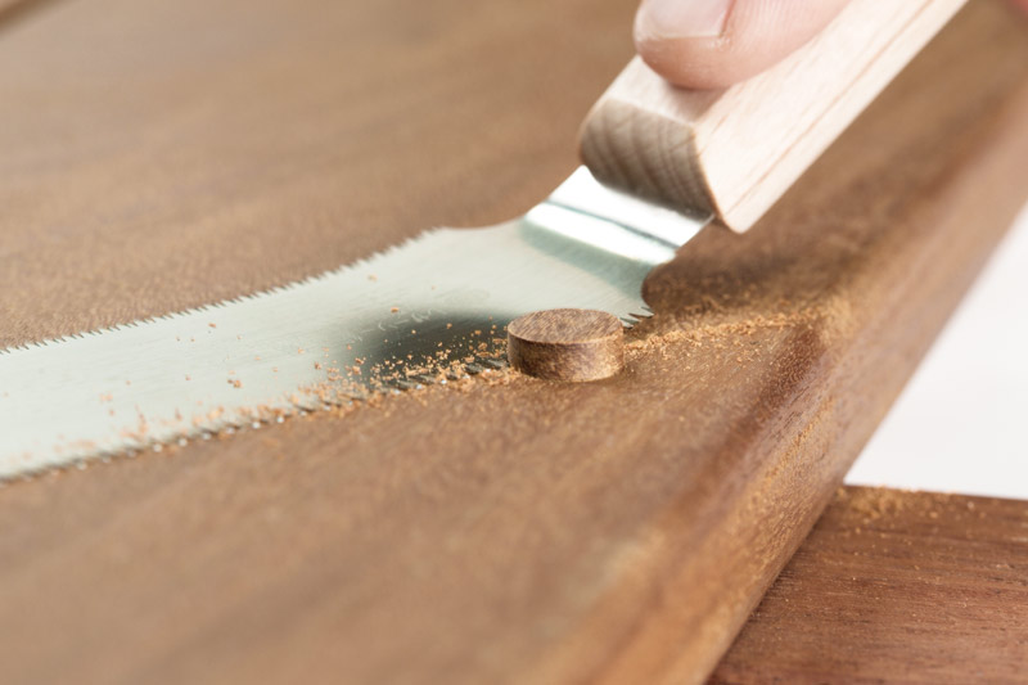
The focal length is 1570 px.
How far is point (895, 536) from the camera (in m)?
0.167
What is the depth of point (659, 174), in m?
0.175
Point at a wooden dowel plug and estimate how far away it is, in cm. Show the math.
Pixel: (567, 345)
Opposite edges: (508, 342), (623, 346)
Span in the image = sqrt((623 - 508)^2 + (346 - 342)^2) = 115 px
Real span: about 1.1 cm
Distance = focal length * real span / span in the image = 1570 * 1.1 / 115 = 15.0 cm
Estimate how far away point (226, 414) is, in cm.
14.9
